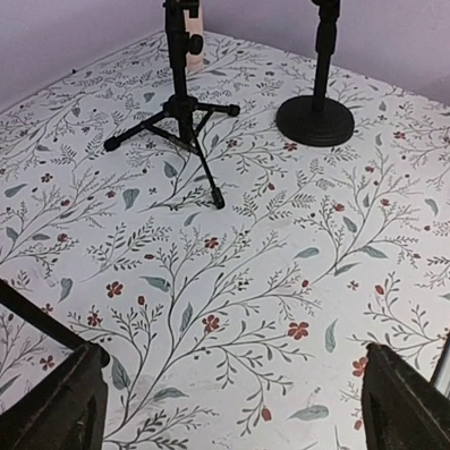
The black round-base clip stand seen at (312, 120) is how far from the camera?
510 mm.

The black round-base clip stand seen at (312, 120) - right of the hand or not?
Yes.

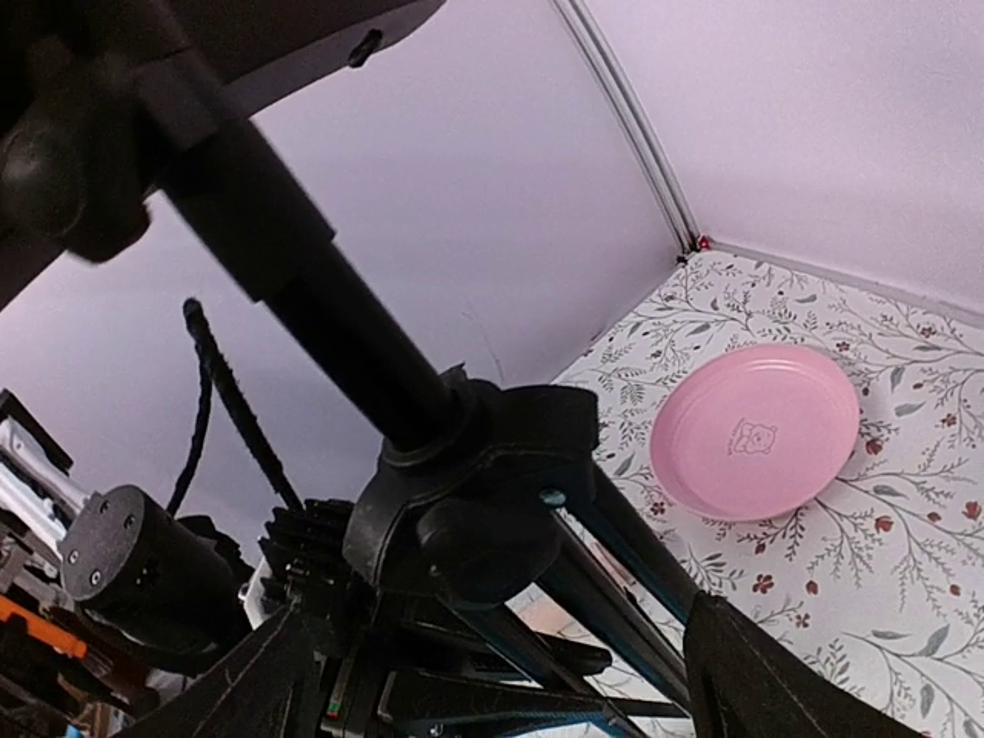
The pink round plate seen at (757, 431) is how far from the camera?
437 mm.

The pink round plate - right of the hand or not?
Yes.

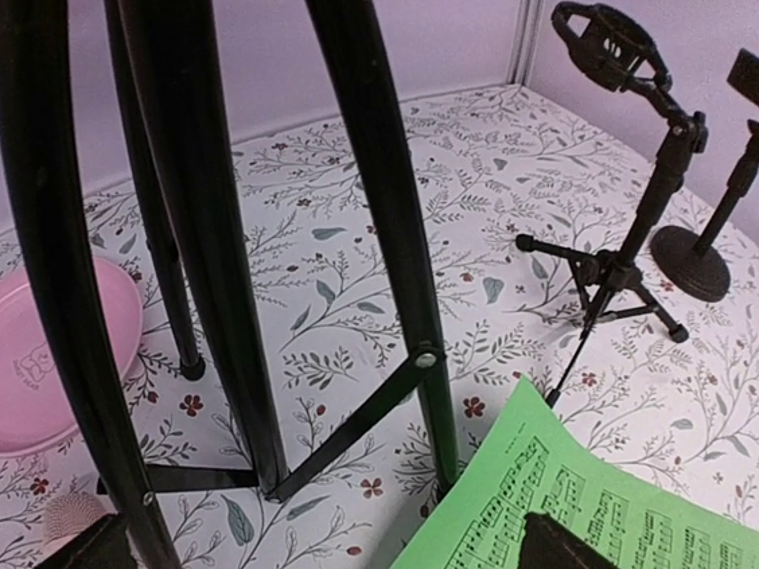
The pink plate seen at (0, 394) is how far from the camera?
304 mm.

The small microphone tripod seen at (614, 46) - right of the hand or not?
Yes.

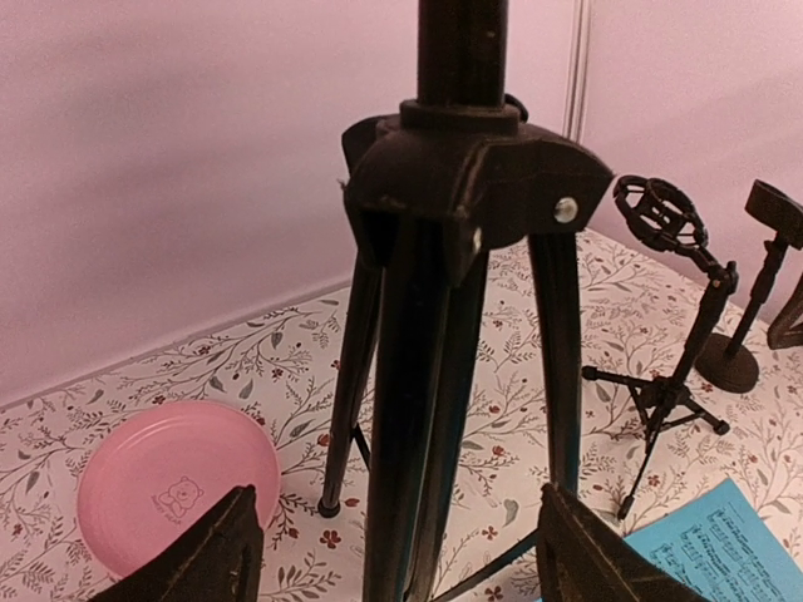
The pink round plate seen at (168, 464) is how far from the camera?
345 mm.

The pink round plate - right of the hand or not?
No.

